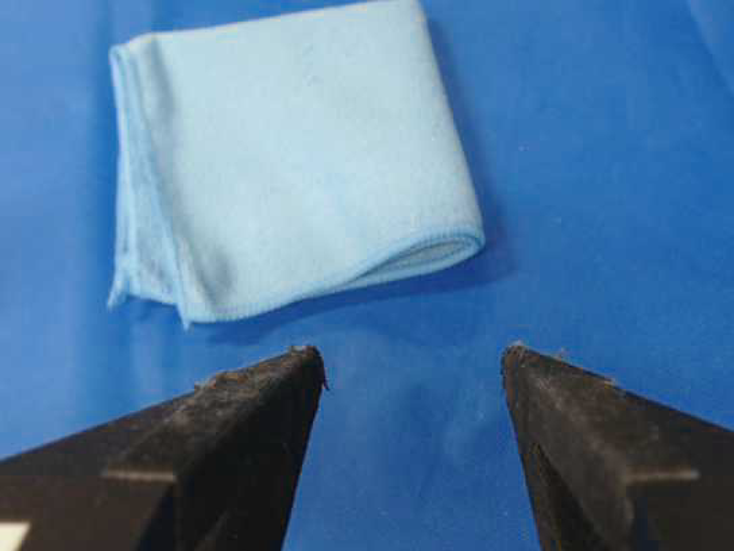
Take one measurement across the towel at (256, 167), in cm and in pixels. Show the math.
Physical span ≈ 15.0 cm
Edges: (116, 188), (459, 138)
Span in pixels = sqrt((459 - 116)^2 + (188 - 138)^2) = 347 px
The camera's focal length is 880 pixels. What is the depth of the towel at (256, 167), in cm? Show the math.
Distance from the camera = focal length * physical span / span in pixels = 880 * 15.0 / 347 = 38.0 cm
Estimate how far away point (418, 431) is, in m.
0.323
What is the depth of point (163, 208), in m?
0.356
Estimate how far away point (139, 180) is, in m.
0.370
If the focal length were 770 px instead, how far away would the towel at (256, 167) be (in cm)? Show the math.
Distance from the camera = focal length * physical span / span in pixels = 770 * 15.0 / 347 = 33.3 cm
